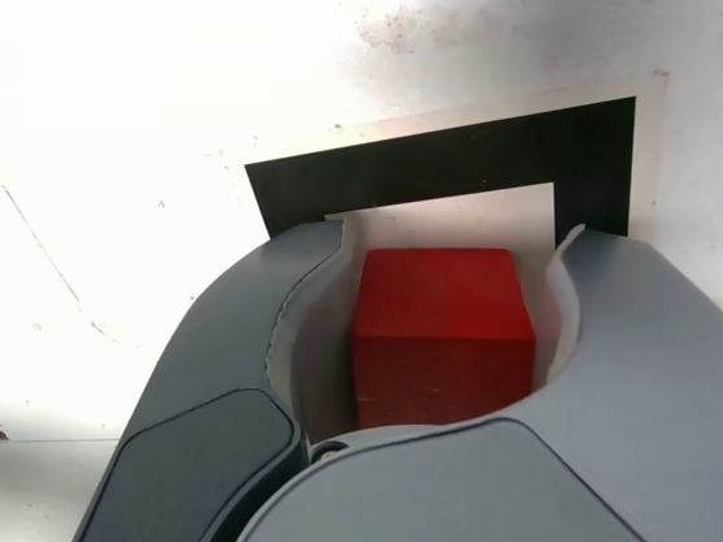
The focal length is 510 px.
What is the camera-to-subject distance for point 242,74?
12.5 cm

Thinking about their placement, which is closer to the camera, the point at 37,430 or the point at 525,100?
the point at 525,100

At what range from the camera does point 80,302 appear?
17.6 cm

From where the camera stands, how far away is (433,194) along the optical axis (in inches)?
5.36

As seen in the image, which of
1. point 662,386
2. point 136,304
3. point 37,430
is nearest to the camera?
point 662,386

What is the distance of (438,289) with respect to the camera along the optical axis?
0.12 meters

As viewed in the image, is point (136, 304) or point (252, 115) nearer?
point (252, 115)

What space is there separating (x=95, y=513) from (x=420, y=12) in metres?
0.11

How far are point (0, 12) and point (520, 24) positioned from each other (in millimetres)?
127

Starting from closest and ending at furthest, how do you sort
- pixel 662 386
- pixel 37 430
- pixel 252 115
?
pixel 662 386 → pixel 252 115 → pixel 37 430

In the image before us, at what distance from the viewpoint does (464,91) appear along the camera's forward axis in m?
0.12

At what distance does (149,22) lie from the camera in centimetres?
12.2

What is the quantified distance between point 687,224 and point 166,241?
146 millimetres

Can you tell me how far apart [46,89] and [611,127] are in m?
0.15

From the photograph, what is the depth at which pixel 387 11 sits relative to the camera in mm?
114

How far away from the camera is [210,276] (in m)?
0.16

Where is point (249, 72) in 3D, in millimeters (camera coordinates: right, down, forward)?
(-28, -49, 125)

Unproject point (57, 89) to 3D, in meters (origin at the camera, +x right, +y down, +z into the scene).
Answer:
(-0.082, -0.049, 0.134)

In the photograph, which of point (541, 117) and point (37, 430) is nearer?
point (541, 117)

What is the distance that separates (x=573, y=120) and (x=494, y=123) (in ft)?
0.06

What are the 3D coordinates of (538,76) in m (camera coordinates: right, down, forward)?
(0.041, -0.045, 0.117)

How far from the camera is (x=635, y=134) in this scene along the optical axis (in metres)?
0.12

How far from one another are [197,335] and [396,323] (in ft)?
0.15
